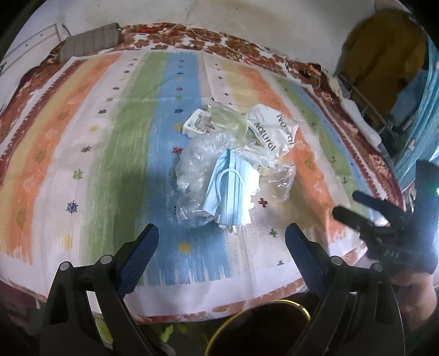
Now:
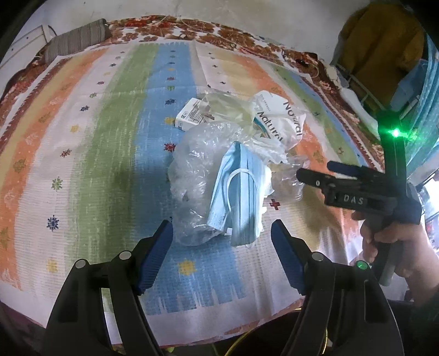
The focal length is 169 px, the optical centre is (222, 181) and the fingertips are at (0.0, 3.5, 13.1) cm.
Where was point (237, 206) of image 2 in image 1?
[225, 199]
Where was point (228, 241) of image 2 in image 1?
[219, 228]
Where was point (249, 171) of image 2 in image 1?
[236, 171]
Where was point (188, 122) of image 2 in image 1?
[193, 130]
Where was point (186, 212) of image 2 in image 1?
[188, 200]
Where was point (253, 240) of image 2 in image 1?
[239, 229]
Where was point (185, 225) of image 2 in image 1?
[186, 210]
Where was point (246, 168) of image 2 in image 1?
[233, 168]
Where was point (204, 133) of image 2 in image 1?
[205, 141]
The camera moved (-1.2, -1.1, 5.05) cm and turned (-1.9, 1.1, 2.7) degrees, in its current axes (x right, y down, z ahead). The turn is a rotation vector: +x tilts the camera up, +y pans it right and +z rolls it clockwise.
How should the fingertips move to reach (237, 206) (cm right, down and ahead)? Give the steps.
Same point in image 1: (225, 199)
Lens distortion: small
With the camera's turn undone = (225, 199) rotated by (1.9, -1.1, -2.7) degrees = (222, 193)
Shift in x = 222 - 237 = -15 px
Pixels from centre = 222 - 222 = 0 px
Depth = (focal length * move right - pixels from centre * move ahead) / shift = (169 * (-1.2) - 0 * 5.05) / (-15) = (-202.8 - 0) / (-15) = -202.8 / (-15) = 13.5 cm
Right of the camera = (x - centre x) * depth / focal length = (237 - 222) * 13.5 / 169 = 1.2 cm
Down from the camera = (y - centre y) * depth / focal length = (206 - 181) * 13.5 / 169 = 2.0 cm
Offset = (right, down, depth) - fingertips = (1.2, 2.0, 13.5) - (0.0, 3.5, 13.1) = (1.2, -1.5, 0.4) cm
Between the fingers? maybe
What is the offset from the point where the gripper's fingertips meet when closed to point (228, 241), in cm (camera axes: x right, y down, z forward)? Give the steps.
Same point in image 1: (219, 228)
Lens distortion: too large to triangulate
Estimated depth: about 20.1 cm
Right of the camera: about 0.7 cm
Down from the camera: about 7.5 cm
Offset = (right, down, depth) - fingertips = (0.7, 7.5, 20.1) - (0.0, 3.5, 13.1) = (0.7, 4.0, 7.0) cm
Between the fingers? no
